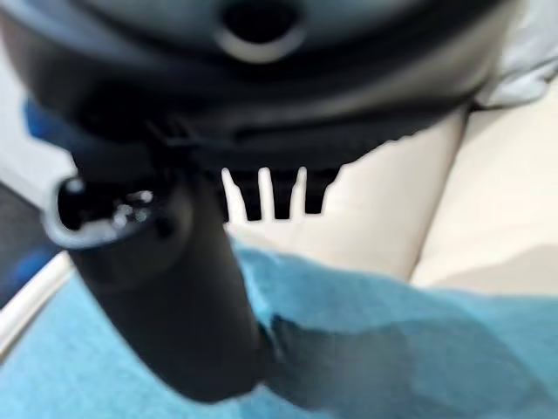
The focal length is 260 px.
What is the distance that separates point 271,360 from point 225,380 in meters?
0.031

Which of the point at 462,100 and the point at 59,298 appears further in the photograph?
the point at 59,298

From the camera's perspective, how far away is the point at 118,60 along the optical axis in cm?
4.2

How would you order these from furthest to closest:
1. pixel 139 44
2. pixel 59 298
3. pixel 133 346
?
pixel 59 298, pixel 133 346, pixel 139 44

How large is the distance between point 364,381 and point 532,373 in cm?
7.6

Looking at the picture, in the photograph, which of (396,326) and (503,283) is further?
(503,283)

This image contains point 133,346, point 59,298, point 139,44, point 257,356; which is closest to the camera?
point 139,44

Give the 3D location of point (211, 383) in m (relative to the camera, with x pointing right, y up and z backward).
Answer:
(-0.024, -0.060, -0.096)

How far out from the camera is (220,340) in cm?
9.1

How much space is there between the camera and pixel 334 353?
14.1 cm

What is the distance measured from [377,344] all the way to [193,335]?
0.337 ft

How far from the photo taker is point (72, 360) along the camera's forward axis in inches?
5.91

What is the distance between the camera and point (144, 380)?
137 mm

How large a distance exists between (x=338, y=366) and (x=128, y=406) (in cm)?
10.7

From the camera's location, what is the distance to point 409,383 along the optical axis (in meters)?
0.128

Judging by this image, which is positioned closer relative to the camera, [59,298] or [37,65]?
[37,65]

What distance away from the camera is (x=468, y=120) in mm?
482

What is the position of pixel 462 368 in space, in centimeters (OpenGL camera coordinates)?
(8.6, -7.0, -12.2)

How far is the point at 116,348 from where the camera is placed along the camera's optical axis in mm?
150

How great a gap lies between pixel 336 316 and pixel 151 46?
0.494 feet

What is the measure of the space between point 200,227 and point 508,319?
156mm

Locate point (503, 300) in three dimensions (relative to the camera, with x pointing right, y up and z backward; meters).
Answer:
(0.117, -0.043, -0.137)

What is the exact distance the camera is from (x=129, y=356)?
0.145 meters
